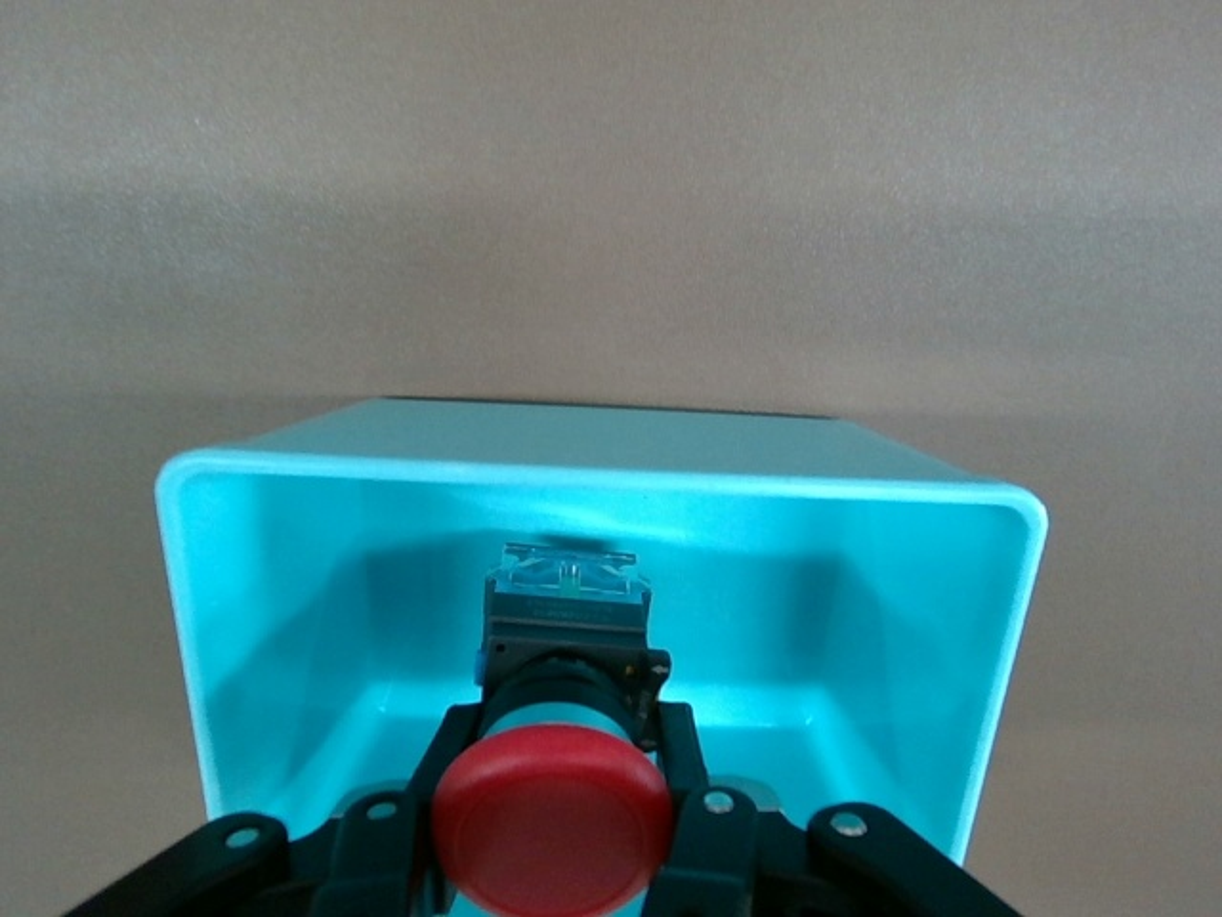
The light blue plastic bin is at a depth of 0.196 metres.
